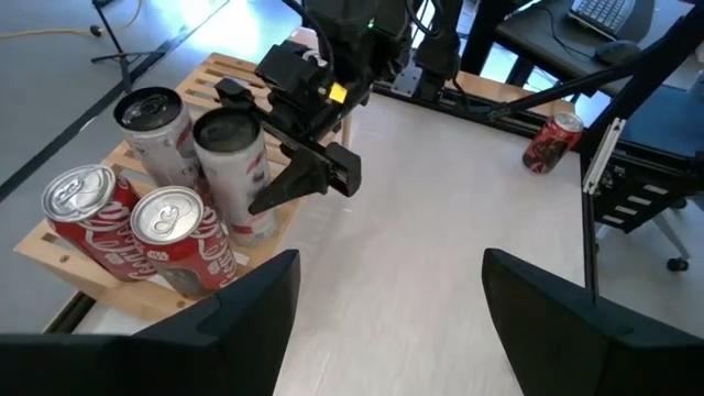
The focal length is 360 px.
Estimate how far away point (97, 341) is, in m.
0.04
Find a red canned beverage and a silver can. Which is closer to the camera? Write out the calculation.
Red canned beverage: pixel (558, 136), depth ≈ 64.7 cm
Silver can: pixel (228, 135), depth ≈ 29.6 cm
Depths: 29.6 < 64.7
Closer: silver can
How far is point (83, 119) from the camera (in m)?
1.76
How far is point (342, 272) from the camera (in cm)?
57.4
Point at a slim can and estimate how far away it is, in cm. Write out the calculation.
Position in the image: (152, 117)
Edge pixels: (141, 161), (191, 136)
Apparent size = sqrt((191 - 141)^2 + (161 - 136)^2) = 56 px
True size ≈ 5.0 cm
Depth = focal length * true size / apparent size = 360 * 5.0 / 56 = 32.1 cm
